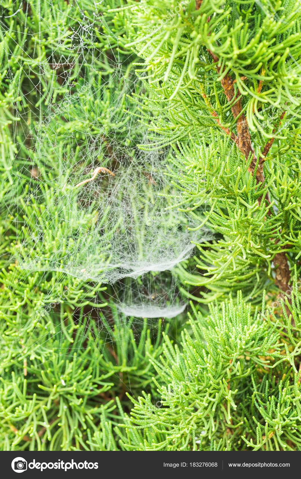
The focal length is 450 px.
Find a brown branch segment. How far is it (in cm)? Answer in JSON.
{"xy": [246, 151], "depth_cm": 22.5}
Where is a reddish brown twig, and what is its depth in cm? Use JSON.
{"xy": [218, 121], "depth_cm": 22.3}
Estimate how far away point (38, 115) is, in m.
0.311
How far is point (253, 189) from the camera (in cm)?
22.0
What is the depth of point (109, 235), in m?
0.306
